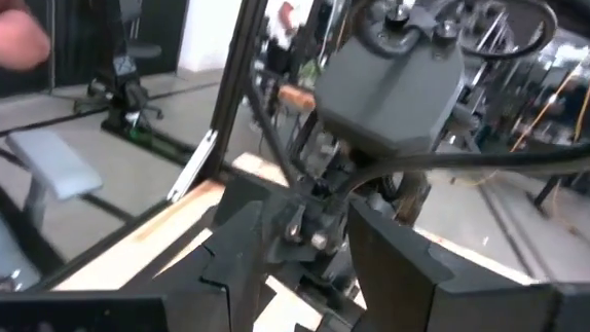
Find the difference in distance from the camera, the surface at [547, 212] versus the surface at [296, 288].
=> ~351.5 cm
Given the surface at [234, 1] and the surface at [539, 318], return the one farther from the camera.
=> the surface at [234, 1]
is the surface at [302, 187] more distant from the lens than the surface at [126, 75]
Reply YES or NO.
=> NO
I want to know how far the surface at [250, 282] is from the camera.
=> ~7.9 cm
